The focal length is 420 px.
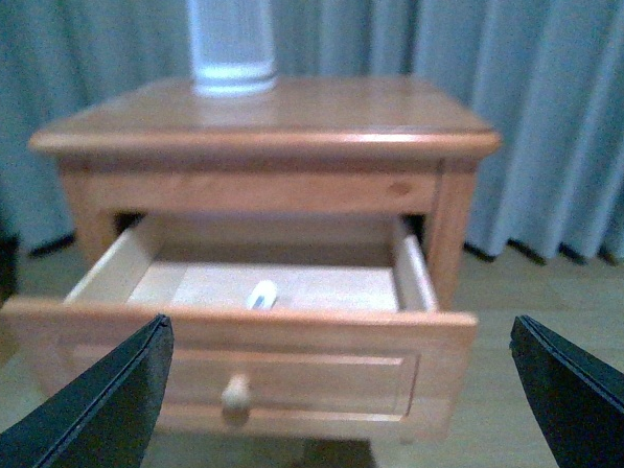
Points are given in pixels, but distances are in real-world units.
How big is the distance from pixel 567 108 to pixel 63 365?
1.073 metres

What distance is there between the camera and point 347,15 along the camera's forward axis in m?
0.850

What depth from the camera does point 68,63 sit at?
973 millimetres

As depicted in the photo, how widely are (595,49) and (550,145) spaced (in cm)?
21.8

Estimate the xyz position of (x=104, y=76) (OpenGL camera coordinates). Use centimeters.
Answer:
(-47.1, 35.7, -93.2)

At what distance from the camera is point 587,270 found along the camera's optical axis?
1.075 meters

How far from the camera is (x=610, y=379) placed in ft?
0.252

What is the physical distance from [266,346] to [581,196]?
103.9 centimetres

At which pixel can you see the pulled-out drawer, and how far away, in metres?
[243,342], 0.312 metres

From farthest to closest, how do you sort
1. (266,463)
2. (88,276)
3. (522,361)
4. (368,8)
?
(368,8)
(266,463)
(88,276)
(522,361)

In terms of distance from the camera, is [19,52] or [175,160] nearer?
[175,160]

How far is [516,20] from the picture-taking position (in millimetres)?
859

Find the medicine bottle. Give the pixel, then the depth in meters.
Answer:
[259, 294], 0.481 meters

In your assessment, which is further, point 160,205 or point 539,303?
point 539,303

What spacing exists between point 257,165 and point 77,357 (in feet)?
0.816

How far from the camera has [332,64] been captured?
877 mm

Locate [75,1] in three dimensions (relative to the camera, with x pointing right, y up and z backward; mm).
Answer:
(-507, 500, -882)

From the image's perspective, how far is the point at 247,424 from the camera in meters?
0.356

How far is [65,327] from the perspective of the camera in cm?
34.3
